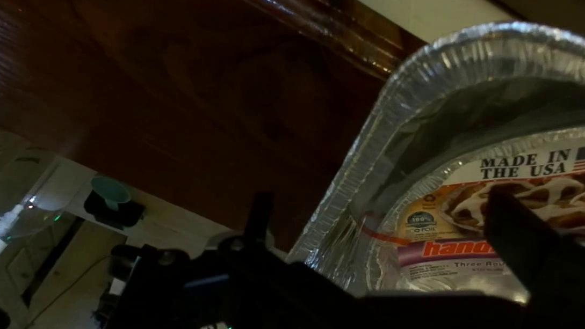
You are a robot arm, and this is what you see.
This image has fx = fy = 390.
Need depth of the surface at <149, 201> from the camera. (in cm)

Looks like 77.1 cm.

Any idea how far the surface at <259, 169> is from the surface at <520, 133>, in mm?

I get 196 mm.

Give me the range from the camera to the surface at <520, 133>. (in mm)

174 mm from the camera.

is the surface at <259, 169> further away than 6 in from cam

Yes

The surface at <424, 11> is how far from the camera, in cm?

Approximately 45.1 cm.

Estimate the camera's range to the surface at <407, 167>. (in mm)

257 mm, roughly.

